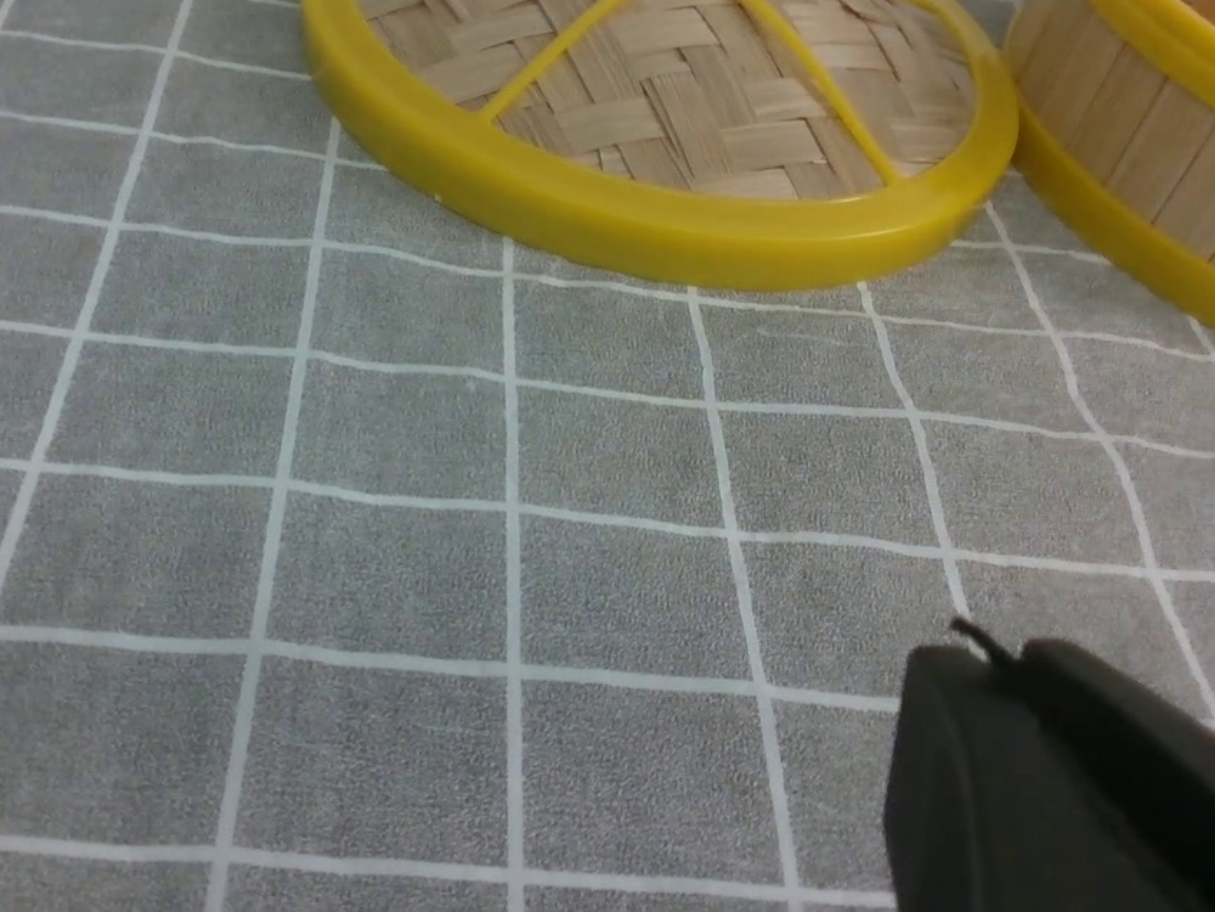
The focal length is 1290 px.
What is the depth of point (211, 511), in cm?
25.7
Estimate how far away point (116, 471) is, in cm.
26.0
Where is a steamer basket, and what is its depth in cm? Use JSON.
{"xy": [632, 60], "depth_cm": 35.2}
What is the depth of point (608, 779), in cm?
23.2
